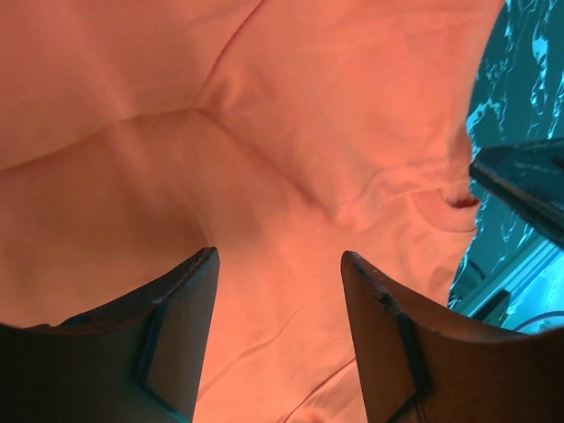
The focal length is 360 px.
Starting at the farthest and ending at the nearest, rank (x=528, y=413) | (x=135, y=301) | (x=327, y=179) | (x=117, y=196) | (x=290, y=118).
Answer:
(x=327, y=179)
(x=290, y=118)
(x=117, y=196)
(x=135, y=301)
(x=528, y=413)

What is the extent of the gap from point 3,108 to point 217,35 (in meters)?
0.069

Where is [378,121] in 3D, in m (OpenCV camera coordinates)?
(0.050, -0.046, 0.182)

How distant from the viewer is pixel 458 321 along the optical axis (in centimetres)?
7.8

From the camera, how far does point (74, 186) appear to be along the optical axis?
0.114m

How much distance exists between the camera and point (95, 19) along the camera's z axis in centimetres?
10.0

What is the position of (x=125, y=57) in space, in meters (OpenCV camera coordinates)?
(-0.048, -0.047, 0.108)

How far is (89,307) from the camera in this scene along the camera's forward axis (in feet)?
0.433

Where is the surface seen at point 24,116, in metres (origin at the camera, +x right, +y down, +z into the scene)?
(-0.071, -0.026, 0.097)

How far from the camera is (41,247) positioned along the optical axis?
11.5 cm

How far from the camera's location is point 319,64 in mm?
151

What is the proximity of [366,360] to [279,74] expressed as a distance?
0.361 feet

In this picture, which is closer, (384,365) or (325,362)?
(384,365)

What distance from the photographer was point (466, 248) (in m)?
0.294

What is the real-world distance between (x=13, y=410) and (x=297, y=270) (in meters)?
0.157

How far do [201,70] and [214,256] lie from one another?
0.070 metres

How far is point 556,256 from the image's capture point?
519 mm

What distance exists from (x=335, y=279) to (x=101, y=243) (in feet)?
0.454

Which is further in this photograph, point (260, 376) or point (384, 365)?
point (260, 376)

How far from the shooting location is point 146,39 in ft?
0.363

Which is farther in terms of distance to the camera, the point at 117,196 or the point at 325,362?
the point at 325,362

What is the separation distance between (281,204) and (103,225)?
78 millimetres

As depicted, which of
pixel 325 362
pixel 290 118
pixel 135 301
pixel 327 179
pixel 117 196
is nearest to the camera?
pixel 135 301
